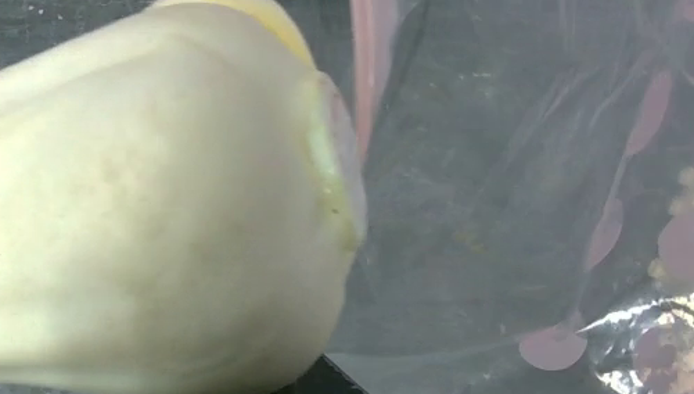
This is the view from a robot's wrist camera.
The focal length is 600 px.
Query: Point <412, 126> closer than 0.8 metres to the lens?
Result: yes
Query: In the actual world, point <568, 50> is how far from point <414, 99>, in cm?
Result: Somewhere around 8.3 centimetres.
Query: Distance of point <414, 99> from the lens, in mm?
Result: The depth is 328 millimetres.
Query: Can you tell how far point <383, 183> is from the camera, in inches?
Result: Maybe 12.5 inches.
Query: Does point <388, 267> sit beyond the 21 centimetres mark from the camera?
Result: yes
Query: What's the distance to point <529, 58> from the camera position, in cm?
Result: Point <529, 58> sits about 33.3 centimetres away.
